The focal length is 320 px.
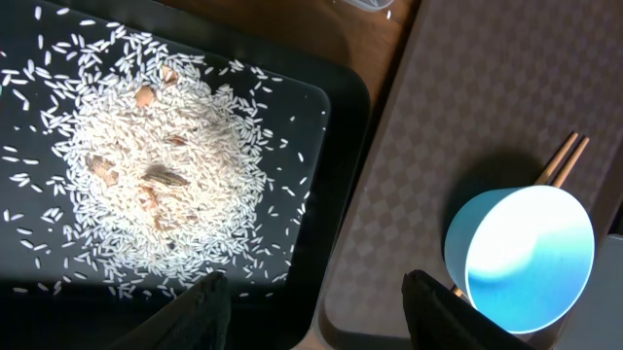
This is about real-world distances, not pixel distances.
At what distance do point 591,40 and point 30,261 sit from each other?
0.467 metres

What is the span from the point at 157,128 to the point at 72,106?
44 mm

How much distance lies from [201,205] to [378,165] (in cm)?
13.1

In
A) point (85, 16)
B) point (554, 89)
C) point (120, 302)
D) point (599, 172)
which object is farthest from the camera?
point (599, 172)

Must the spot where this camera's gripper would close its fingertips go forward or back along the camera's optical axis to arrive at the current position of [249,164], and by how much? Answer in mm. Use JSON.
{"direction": "forward", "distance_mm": 116}

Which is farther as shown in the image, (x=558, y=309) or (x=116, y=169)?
(x=558, y=309)

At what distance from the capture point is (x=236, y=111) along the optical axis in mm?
201

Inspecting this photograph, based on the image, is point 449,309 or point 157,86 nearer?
point 449,309

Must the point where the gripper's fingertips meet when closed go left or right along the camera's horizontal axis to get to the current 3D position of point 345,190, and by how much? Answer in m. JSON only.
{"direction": "right", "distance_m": 0.021}

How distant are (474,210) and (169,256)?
0.233 m

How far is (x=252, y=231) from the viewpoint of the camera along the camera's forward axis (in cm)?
22.2

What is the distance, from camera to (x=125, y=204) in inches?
7.51

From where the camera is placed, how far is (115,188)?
187mm

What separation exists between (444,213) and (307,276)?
13.3cm

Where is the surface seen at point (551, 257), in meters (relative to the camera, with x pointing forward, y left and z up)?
(0.280, -0.213, -0.073)

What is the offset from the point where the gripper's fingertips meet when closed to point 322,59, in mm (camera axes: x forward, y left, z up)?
(81, -6, 99)

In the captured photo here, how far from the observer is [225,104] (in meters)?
0.199

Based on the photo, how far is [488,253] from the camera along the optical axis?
0.939 ft

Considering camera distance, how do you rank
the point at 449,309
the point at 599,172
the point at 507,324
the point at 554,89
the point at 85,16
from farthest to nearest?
the point at 599,172 → the point at 554,89 → the point at 507,324 → the point at 85,16 → the point at 449,309

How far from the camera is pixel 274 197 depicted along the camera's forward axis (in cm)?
22.2

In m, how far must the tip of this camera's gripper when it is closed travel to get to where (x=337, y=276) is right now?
0.165

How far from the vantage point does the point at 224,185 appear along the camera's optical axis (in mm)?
207

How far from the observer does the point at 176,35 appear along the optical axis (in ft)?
0.589

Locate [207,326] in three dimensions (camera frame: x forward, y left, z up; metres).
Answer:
(0.081, 0.027, -0.039)

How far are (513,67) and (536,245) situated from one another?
162 mm

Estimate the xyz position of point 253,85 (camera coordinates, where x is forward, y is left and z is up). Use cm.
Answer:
(20.2, 3.9, 5.8)

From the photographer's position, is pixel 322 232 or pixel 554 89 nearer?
pixel 322 232
